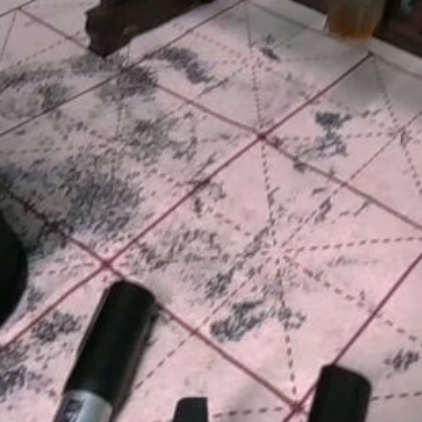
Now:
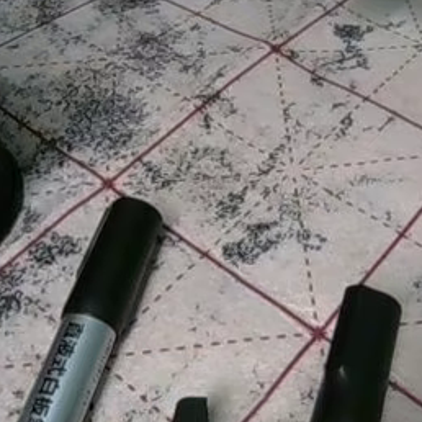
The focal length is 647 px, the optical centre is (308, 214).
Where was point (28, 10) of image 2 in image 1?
[34, 96]
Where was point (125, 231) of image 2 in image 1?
[121, 312]
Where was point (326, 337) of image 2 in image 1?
[304, 411]
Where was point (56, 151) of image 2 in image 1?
[58, 233]
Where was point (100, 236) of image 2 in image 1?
[99, 317]
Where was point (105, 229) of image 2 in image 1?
[104, 311]
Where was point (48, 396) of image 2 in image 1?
out of view
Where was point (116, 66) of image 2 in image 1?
[116, 152]
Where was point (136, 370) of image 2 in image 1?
out of view
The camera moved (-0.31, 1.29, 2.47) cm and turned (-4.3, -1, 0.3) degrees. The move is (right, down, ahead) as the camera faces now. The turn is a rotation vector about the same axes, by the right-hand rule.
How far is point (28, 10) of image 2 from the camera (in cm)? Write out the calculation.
Same point in image 1: (34, 96)
Lens distortion: small
Corrected for the turn = (34, 96) rotated by (4.3, 1, -0.3) degrees = (42, 48)
Parallax in y = 48 − 10 = 38 px
Pixels from centre = 48 − 214 = -166 px
Depth = (focal length × move down − pixels from centre × move ahead) / parallax = (647 × 1.29 − (-166) × 2.47) / 38 = (834.63 − (-410.02)) / 38 = 1244.65 / 38 = 32.8 cm
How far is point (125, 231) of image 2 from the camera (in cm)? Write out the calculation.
Same point in image 1: (121, 312)
Lens distortion: small
Corrected for the turn = (121, 312) rotated by (4.3, 1, -0.3) degrees = (135, 263)
Parallax in y = 263 − 231 = 32 px
Pixels from centre = 263 − 214 = 49 px
Depth = (focal length × move down − pixels from centre × move ahead) / parallax = (647 × 1.29 − 49 × 2.47) / 32 = (834.63 − 121.03) / 32 = 713.6 / 32 = 22.3 cm
